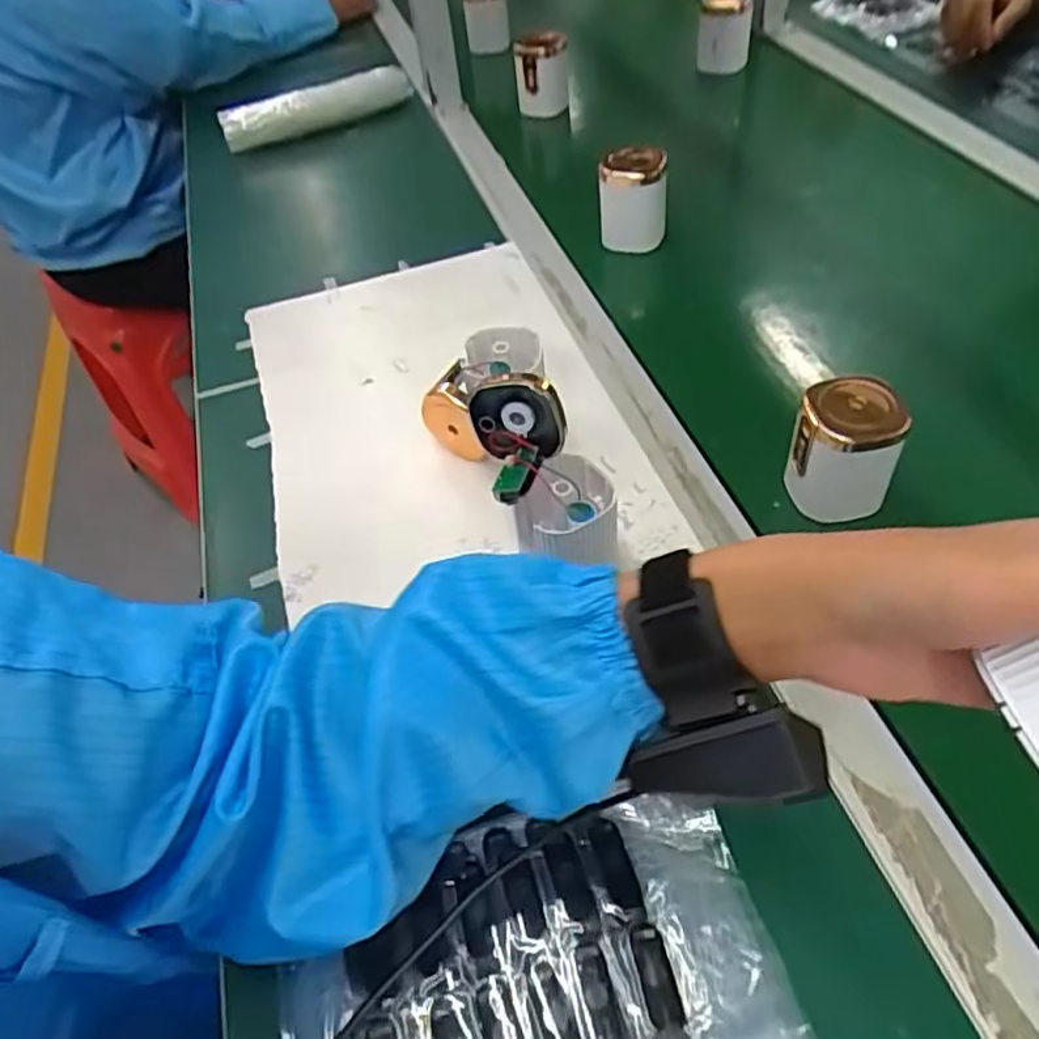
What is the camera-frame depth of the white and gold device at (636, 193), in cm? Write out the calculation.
Opposite edges: (632, 146), (632, 254)
Physical size across the view ≈ 9.5 cm
Size in the image = 254 - 146 = 108 px
Focal length ≈ 760 px
Distance = focal length · physical size / size in the image = 760 · 9.5 / 108 = 66.9 cm
